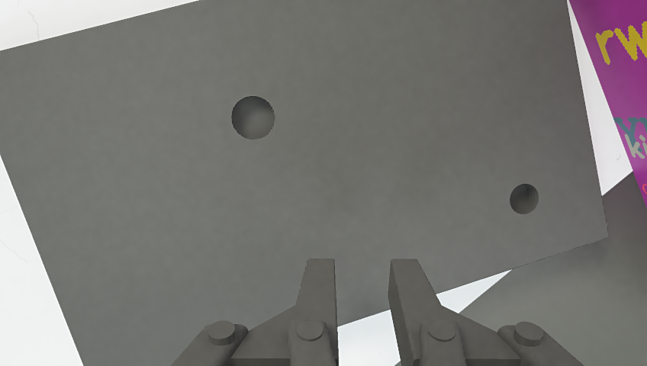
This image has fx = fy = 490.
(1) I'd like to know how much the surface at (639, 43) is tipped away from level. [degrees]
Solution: approx. 90°
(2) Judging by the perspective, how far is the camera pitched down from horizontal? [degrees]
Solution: approx. 79°
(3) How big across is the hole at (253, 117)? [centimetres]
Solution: approx. 1 cm
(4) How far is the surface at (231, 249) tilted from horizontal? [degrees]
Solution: approx. 0°
